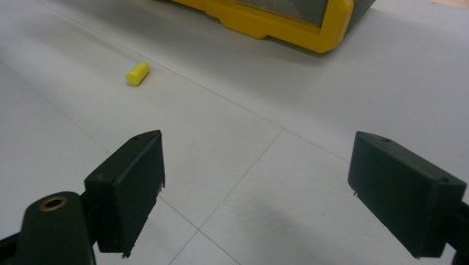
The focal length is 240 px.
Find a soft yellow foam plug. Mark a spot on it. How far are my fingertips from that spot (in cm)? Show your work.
Where the fingertips would meet: at (253, 146), depth ≈ 11.2 cm
Soft yellow foam plug: at (135, 75), depth ≈ 20.9 cm
Forward = object depth - fingertip depth = 20.9 - 11.2 = 9.7 cm
Right of the fingertips ≈ -9.5 cm
Down from the fingertips ≈ -5.6 cm
Straight-line distance = √(forward² + right² + down²) = √(9.7² + (-9.5)² + (-5.6)²) = 14.7 cm
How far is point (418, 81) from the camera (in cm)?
21.2
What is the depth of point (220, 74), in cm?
22.3
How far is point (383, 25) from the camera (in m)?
0.27
